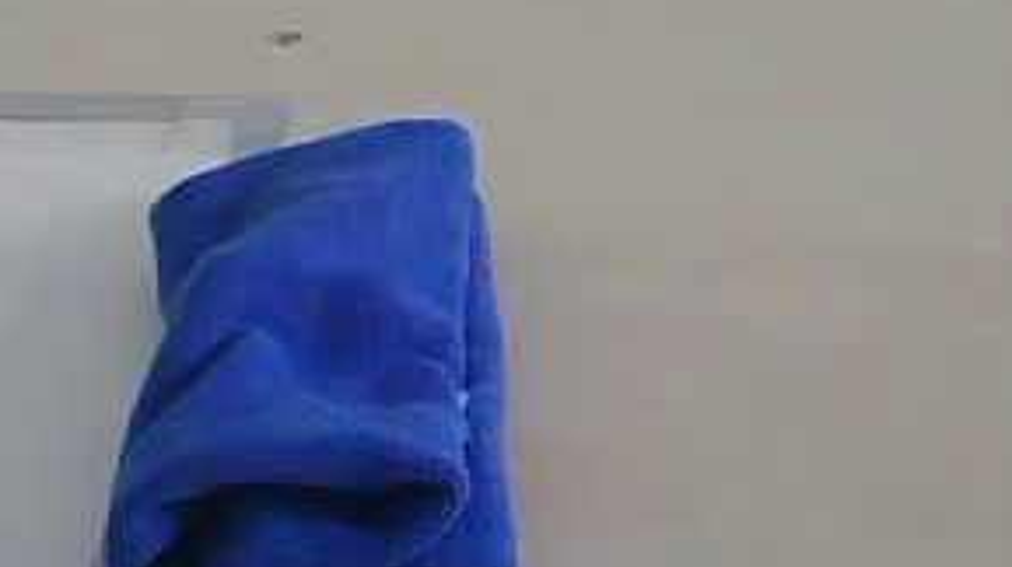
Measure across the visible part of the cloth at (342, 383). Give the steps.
True size ≈ 8.5 cm
Opposite edges: (141, 383), (506, 383)
Apparent size = 506 − 141 = 365 px
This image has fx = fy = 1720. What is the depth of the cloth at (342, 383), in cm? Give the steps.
Depth = focal length × true size ÷ apparent size = 1720 × 8.5 ÷ 365 = 40.1 cm
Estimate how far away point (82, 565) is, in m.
0.378
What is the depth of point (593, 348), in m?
0.430
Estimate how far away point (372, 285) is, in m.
0.393
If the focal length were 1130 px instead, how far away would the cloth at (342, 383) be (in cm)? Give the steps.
Depth = focal length × true size ÷ apparent size = 1130 × 8.5 ÷ 365 = 26.3 cm
